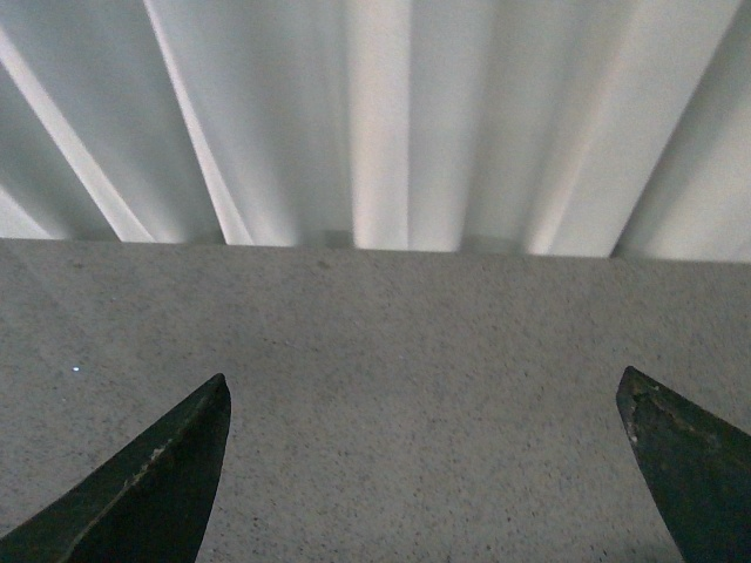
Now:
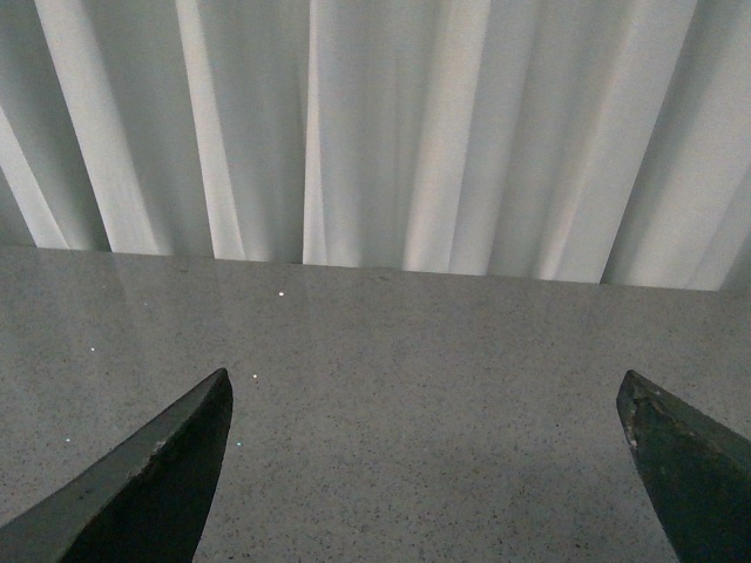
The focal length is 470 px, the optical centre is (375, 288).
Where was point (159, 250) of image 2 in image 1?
[50, 234]
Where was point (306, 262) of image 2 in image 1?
[230, 242]
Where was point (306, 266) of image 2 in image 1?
[230, 247]
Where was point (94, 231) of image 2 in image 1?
out of view
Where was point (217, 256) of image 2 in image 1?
[123, 238]
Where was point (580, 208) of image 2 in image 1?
[583, 175]
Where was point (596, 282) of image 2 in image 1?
[605, 256]
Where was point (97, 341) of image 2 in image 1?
out of view
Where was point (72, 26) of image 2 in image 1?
out of view
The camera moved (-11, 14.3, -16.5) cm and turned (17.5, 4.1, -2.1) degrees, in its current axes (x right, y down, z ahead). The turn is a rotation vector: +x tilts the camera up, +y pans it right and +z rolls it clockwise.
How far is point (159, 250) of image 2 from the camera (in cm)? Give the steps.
Match in image 1: (50, 234)
Lens distortion: small
Corrected for the turn = (50, 234) rotated by (-17.5, -4.1, 2.1) degrees = (-6, 366)
Disparity in x = -6 - 159 = -165 px
Pixels from centre = -6 - 375 = -381 px
Depth = (focal length × move right - pixels from centre × move ahead) / disparity = (470 × (-11) - (-381) × (-16.5)) / (-165) = (-5170 - 6286.5) / (-165) = -11456.5 / (-165) = 69.4 cm
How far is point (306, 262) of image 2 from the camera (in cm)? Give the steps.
Match in image 1: (230, 242)
Lens distortion: small
Corrected for the turn = (230, 242) rotated by (-17.5, -4.1, 2.1) degrees = (189, 382)
Disparity in y = 382 - 262 = 120 px
Pixels from centre = 382 - 288 = 94 px
Depth = (focal length × move down - pixels from centre × move ahead) / disparity = (470 × 14.3 - 94 × (-16.5)) / 120 = (6721 - (-1551)) / 120 = 8272 / 120 = 68.9 cm
